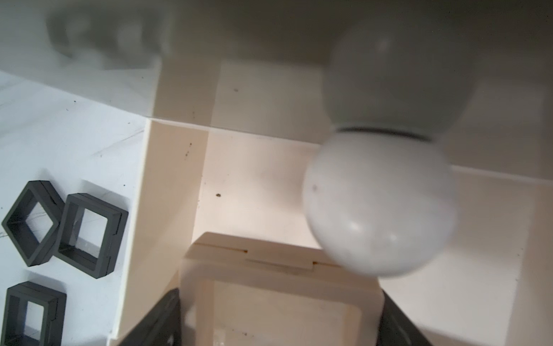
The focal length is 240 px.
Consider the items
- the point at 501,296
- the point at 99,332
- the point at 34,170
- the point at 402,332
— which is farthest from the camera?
the point at 34,170

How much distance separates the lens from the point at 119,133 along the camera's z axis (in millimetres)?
277

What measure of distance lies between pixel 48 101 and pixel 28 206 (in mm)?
125

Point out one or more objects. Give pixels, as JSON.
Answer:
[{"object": "white knob", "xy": [379, 205]}, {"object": "peach brooch box", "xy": [282, 265]}]

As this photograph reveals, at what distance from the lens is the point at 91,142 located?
0.285m

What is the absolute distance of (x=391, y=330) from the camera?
0.077 meters

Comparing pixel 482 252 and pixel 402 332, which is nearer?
pixel 402 332

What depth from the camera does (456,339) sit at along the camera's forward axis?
0.199 m

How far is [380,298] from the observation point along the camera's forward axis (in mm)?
80

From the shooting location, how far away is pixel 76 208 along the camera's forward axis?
27.6cm

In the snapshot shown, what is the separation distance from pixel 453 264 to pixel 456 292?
21 millimetres

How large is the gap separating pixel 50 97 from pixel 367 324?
41.1cm

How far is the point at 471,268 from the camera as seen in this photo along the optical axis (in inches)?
7.70

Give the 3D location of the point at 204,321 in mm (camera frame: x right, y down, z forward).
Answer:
(-28, 54, 96)

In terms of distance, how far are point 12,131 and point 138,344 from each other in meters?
0.410

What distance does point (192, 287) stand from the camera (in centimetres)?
8.4

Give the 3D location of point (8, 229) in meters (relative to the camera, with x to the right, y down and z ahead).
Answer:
(-0.323, 0.063, 0.288)

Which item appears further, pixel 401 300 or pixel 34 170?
pixel 34 170
